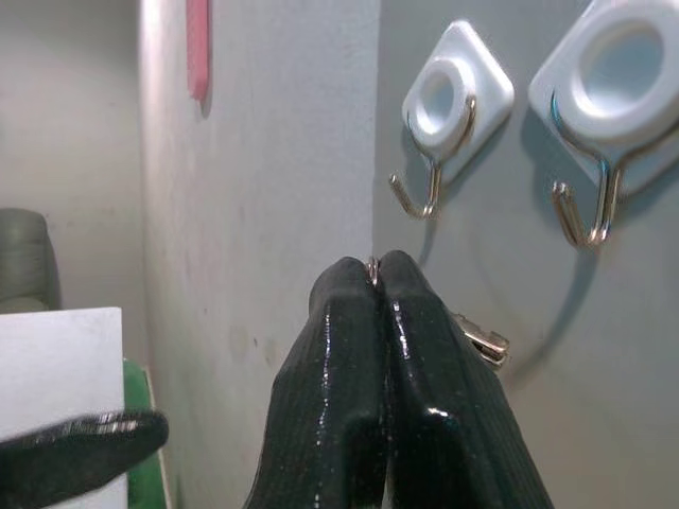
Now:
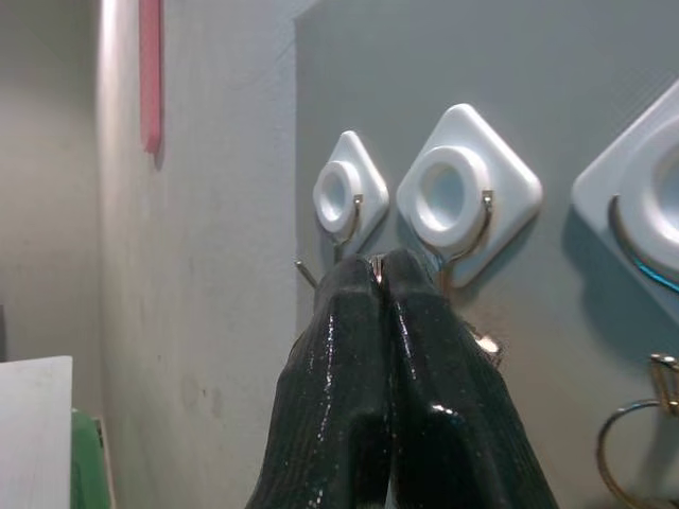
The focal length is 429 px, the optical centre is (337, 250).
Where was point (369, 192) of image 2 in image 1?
[487, 91]
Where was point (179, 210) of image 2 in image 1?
[229, 156]
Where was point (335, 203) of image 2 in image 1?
[436, 111]
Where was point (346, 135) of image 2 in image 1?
[455, 26]
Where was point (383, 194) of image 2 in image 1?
[507, 91]
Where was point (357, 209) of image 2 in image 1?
[470, 112]
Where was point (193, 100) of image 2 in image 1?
[247, 32]
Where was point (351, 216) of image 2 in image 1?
[461, 123]
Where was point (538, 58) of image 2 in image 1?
out of view
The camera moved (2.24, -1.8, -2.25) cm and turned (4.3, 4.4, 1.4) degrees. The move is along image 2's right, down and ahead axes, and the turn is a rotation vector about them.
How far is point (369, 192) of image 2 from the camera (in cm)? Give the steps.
Match in image 1: (487, 91)
Lens distortion: small
Corrected for the turn = (487, 91) rotated by (-4.3, -4.4, -1.4) degrees = (444, 127)
Parallax in x = 444 - 369 = 75 px
Pixels from centre = 444 - 337 = 107 px
Depth = (focal length * move right - pixels from centre * move ahead) / parallax = (429 * 2.24 - 107 * (-2.25)) / 75 = (960.96 - (-240.75)) / 75 = 1201.71 / 75 = 16.0 cm
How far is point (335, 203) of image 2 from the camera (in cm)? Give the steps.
Match in image 1: (436, 111)
Lens distortion: small
Corrected for the turn = (436, 111) rotated by (-4.3, -4.4, -1.4) degrees = (397, 146)
Parallax in x = 397 - 335 = 62 px
Pixels from centre = 397 - 337 = 60 px
Depth = (focal length * move right - pixels from centre * move ahead) / parallax = (429 * 2.24 - 60 * (-2.25)) / 62 = (960.96 - (-135)) / 62 = 1095.96 / 62 = 17.7 cm
